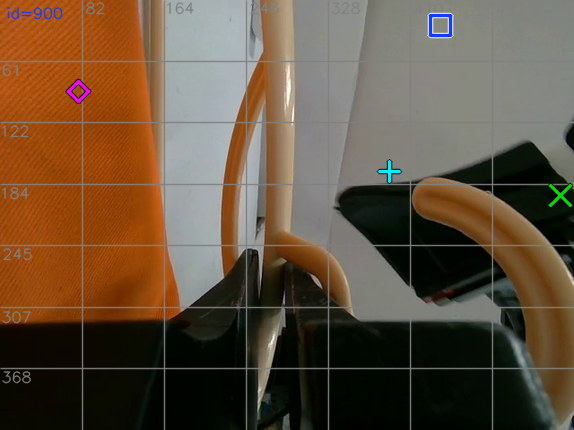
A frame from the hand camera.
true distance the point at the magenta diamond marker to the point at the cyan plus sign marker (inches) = 23.7
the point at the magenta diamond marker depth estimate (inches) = 4.1
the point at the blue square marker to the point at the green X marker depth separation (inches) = 15.0
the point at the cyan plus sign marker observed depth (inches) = 25.6
